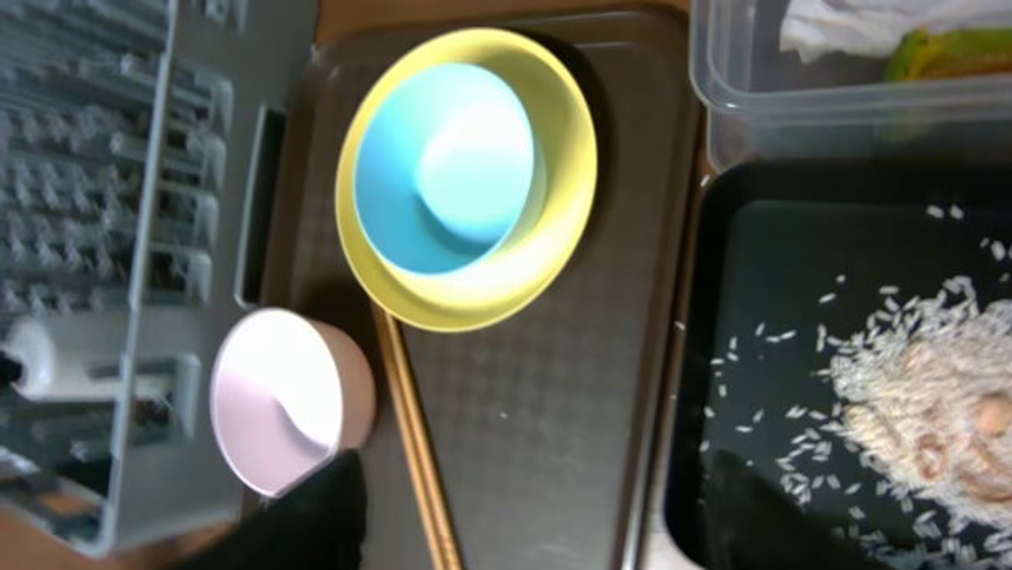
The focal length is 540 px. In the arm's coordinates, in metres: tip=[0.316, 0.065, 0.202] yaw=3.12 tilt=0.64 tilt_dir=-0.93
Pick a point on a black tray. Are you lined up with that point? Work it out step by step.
Black tray: pixel (804, 223)
Going straight down, the gripper lands at: (694, 391)
Offset right in the picture ≈ 0.052 m
Offset up in the picture ≈ 0.084 m
Picture right, in the arm's axes = (cos(yaw), sin(yaw)) = (cos(3.12), sin(3.12)) = (-1.000, 0.022)
Picture up, in the arm's axes = (-sin(yaw), cos(yaw)) = (-0.022, -1.000)
Move = offset right × picture right + offset up × picture up = 0.052 × (-1.000, 0.022) + 0.084 × (-0.022, -1.000) = (-0.054, -0.083) m
Goal = tip + move = (0.316, 0.065) + (-0.054, -0.083) = (0.262, -0.018) m
Distance to move = √((-0.054)² + (-0.083)²) = 0.099 m
Lined up (within 0.02 m)? 0.099 ≥ 0.02, so no
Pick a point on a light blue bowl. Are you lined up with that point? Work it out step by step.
Light blue bowl: pixel (446, 186)
Going straight down, the gripper lands at: (694, 391)
Offset right in the picture ≈ -0.153 m
Offset up in the picture ≈ 0.123 m
Picture right, in the arm's axes = (cos(yaw), sin(yaw)) = (cos(3.12), sin(3.12)) = (-1.000, 0.022)
Picture up, in the arm's axes = (-sin(yaw), cos(yaw)) = (-0.022, -1.000)
Move = offset right × picture right + offset up × picture up = -0.153 × (-1.000, 0.022) + 0.123 × (-0.022, -1.000) = (0.150, -0.126) m
Goal = tip + move = (0.316, 0.065) + (0.150, -0.126) = (0.466, -0.061) m
Distance to move = √(0.150² + (-0.126)²) = 0.196 m
Lined up (within 0.02 m)? 0.196 ≥ 0.02, so no
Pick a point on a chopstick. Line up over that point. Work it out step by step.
Chopstick: pixel (398, 370)
Going straight down, the gripper lands at: (694, 391)
Offset right in the picture ≈ -0.194 m
Offset up in the picture ≈ 0.004 m
Picture right, in the arm's axes = (cos(yaw), sin(yaw)) = (cos(3.12), sin(3.12)) = (-1.000, 0.022)
Picture up, in the arm's axes = (-sin(yaw), cos(yaw)) = (-0.022, -1.000)
Move = offset right × picture right + offset up × picture up = -0.194 × (-1.000, 0.022) + 0.004 × (-0.022, -1.000) = (0.194, -0.008) m
Goal = tip + move = (0.316, 0.065) + (0.194, -0.008) = (0.510, 0.057) m
Distance to move = √(0.194² + (-0.008)²) = 0.194 m
Already lined up (within 0.02 m)? 0.194 ≥ 0.02, so no
